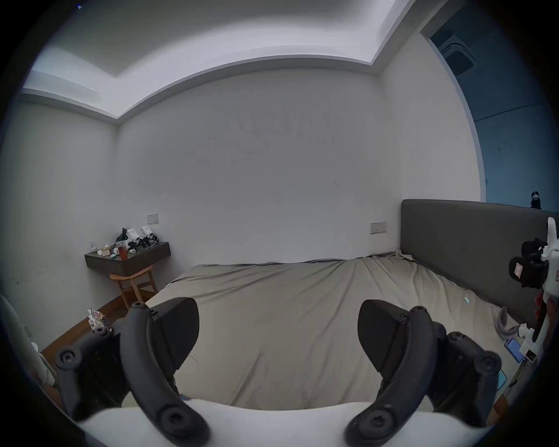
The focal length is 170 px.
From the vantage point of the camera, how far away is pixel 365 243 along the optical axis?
53.24 inches

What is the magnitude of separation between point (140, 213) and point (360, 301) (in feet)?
6.99

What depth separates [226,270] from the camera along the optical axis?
4.271 feet

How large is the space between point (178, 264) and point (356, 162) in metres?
1.94

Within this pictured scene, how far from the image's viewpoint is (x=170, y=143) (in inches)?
50.65

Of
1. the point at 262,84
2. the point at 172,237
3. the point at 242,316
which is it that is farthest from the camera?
the point at 172,237

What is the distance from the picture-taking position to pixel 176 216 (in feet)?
4.55

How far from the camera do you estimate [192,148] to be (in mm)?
1292

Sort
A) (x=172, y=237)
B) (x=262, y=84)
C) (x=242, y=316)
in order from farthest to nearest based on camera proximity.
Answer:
(x=172, y=237), (x=262, y=84), (x=242, y=316)

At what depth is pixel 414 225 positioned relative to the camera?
1.08 meters

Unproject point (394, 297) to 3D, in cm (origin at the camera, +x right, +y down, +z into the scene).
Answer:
(62.6, 39.9, 70.6)

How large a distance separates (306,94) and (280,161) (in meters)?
0.71

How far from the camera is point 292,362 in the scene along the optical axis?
0.44m

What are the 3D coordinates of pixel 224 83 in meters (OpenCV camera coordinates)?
(-0.547, -1.393, 1.184)

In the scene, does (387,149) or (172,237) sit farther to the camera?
(172,237)

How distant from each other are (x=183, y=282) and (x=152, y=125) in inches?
66.22

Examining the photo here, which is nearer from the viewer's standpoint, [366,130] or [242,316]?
[242,316]

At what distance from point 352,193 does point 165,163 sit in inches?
70.24

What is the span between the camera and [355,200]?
130.7 cm

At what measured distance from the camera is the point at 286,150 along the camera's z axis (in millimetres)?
1274

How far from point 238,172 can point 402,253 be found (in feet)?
5.41

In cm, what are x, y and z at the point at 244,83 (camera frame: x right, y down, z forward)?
(-33.1, -134.7, 118.3)
